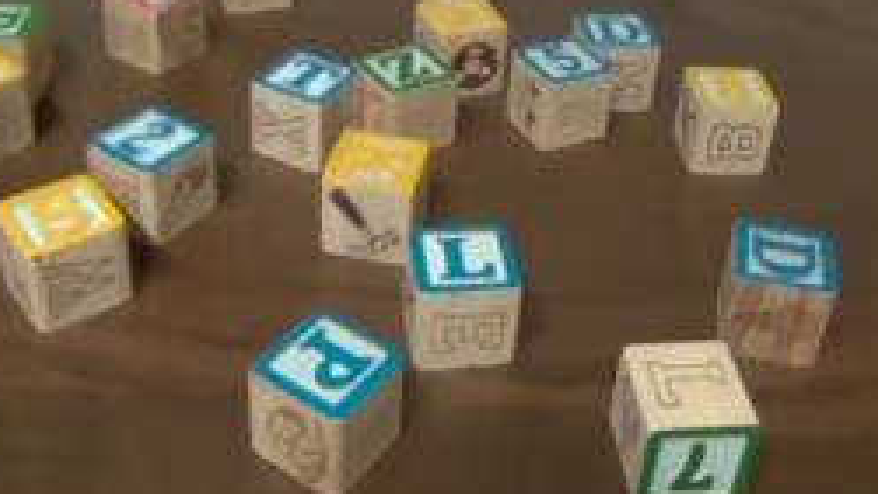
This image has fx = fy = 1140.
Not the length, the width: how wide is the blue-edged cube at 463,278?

Around 0.033 m.

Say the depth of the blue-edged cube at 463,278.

Around 0.321 m.

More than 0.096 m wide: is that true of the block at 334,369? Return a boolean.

False

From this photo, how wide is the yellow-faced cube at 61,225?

Around 0.035 m.

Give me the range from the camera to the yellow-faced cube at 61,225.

Around 0.330 m.

